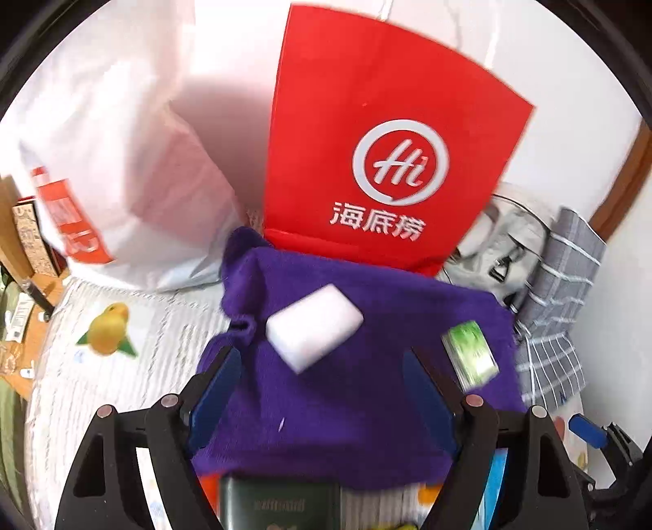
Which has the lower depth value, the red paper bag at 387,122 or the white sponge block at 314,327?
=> the red paper bag
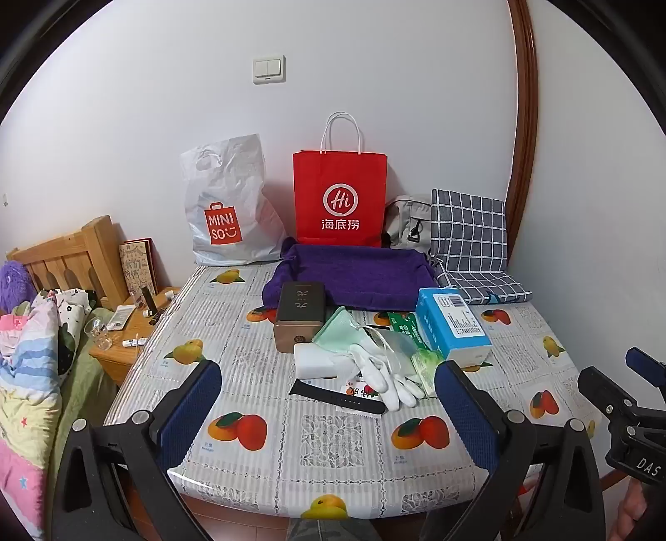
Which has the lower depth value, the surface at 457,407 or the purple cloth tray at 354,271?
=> the surface at 457,407
